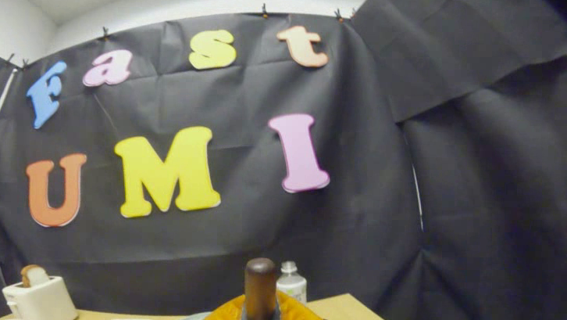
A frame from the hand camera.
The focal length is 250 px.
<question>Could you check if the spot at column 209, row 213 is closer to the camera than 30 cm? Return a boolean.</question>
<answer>false</answer>
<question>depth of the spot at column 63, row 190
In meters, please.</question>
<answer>0.646 m from the camera.</answer>
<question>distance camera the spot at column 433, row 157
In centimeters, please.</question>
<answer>Approximately 78.3 cm.</answer>
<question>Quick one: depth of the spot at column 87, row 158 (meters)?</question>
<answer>Its depth is about 0.705 m.</answer>
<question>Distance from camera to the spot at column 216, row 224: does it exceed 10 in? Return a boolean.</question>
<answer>true</answer>
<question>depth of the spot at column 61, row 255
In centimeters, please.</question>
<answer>Roughly 56.3 cm from the viewpoint.</answer>
